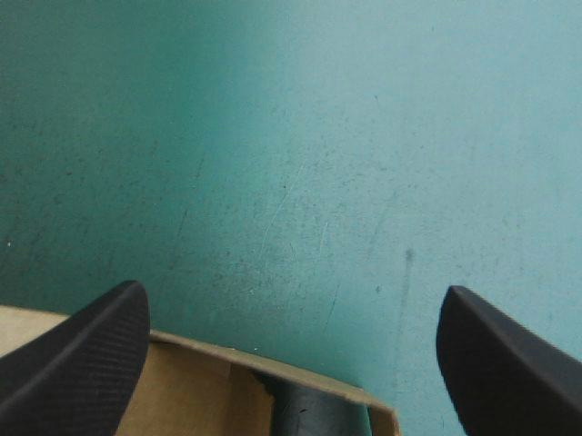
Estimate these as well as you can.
how far is the box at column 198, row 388 in front of gripper along the direction its pointing
Give it in millimetres.
167
Sideways and up-down adjustment to point the claw at the box, in millimetres? Positive means right and down.
-71, +185
